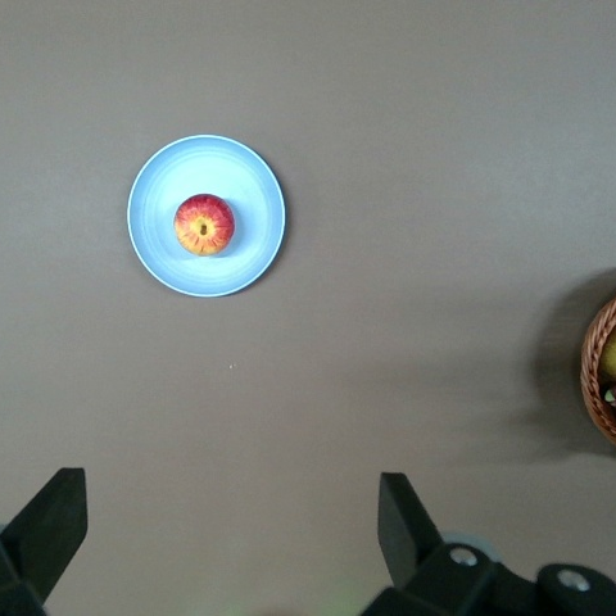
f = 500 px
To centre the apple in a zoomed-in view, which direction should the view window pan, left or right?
left
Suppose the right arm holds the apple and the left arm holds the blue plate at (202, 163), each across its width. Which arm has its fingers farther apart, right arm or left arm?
left arm
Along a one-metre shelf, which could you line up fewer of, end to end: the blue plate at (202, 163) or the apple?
the blue plate
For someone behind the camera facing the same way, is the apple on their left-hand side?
yes
